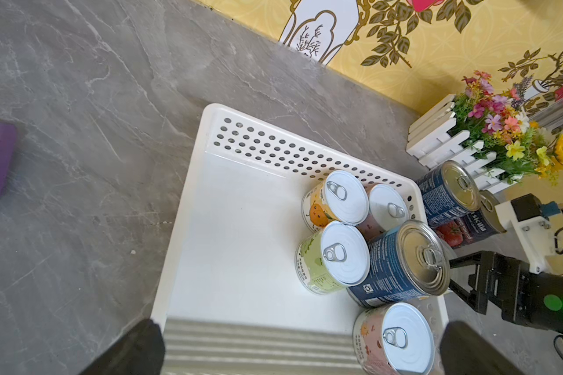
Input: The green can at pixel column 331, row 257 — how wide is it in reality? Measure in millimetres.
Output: Maybe 96 mm.
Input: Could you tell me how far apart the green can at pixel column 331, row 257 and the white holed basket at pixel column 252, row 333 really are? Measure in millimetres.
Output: 118 mm or so.
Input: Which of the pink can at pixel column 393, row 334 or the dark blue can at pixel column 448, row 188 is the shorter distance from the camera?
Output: The pink can is the nearer one.
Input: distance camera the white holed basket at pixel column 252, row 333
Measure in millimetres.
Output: The depth is 328 mm.
